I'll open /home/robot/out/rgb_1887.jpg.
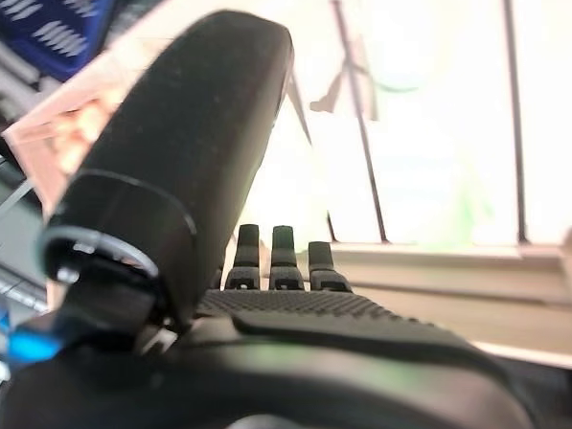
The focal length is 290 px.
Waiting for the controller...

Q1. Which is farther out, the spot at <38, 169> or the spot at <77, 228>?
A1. the spot at <38, 169>

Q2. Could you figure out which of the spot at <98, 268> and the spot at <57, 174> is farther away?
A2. the spot at <57, 174>

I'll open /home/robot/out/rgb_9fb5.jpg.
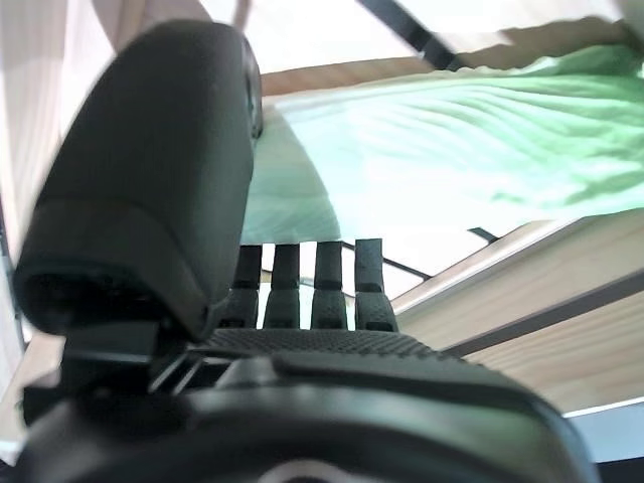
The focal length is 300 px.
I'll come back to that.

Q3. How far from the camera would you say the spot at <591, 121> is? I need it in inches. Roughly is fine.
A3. 5 inches

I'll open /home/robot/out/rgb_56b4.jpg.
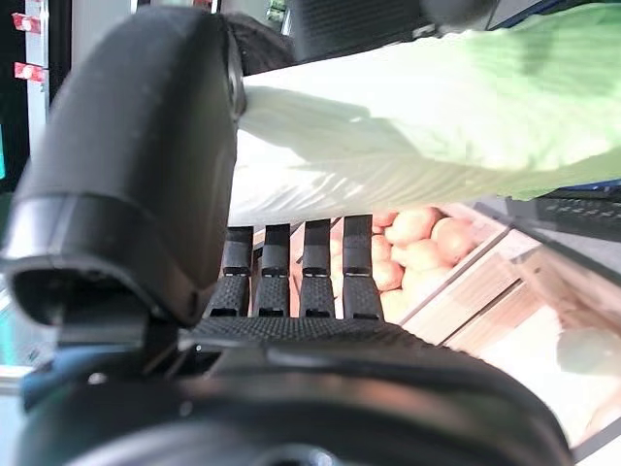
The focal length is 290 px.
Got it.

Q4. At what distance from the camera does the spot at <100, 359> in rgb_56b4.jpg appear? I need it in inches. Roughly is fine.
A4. 2 inches

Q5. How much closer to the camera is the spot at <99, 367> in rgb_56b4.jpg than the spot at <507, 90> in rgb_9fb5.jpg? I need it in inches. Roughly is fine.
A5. 3 inches

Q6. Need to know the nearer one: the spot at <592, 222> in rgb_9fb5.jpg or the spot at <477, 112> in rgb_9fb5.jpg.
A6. the spot at <477, 112> in rgb_9fb5.jpg

